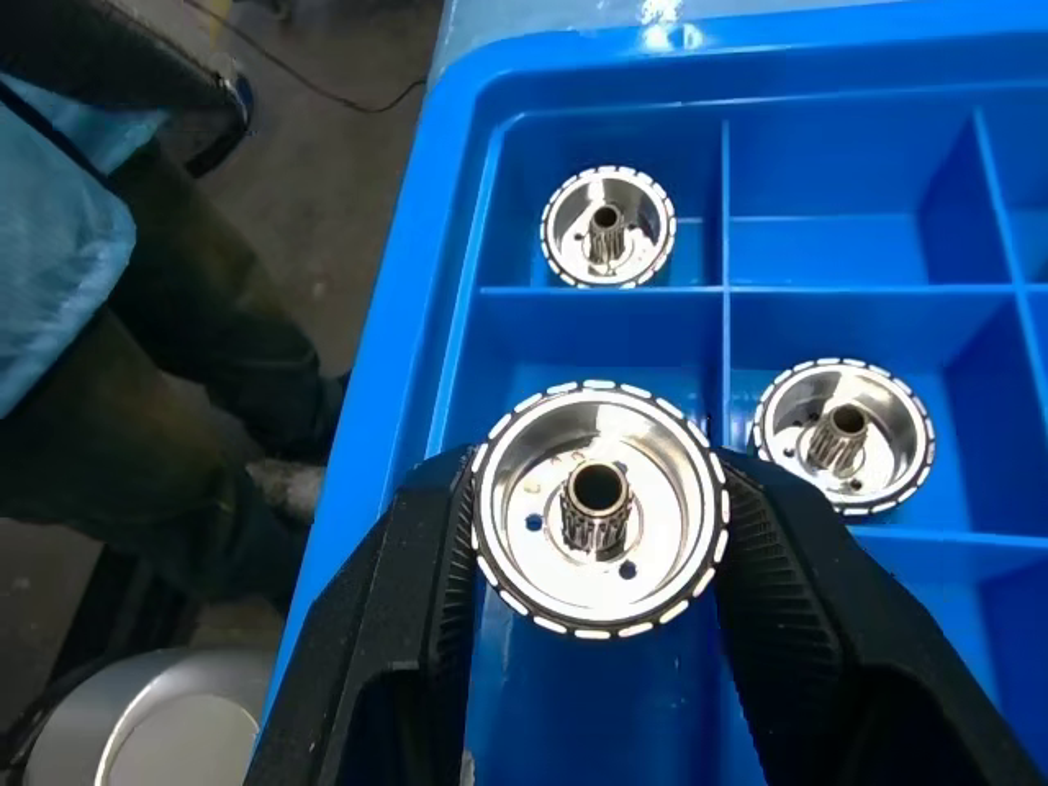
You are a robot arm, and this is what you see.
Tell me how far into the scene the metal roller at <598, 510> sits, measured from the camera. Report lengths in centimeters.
Looks like 8.5 cm.
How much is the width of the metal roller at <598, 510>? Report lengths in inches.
The metal roller at <598, 510>: about 1.3 in.
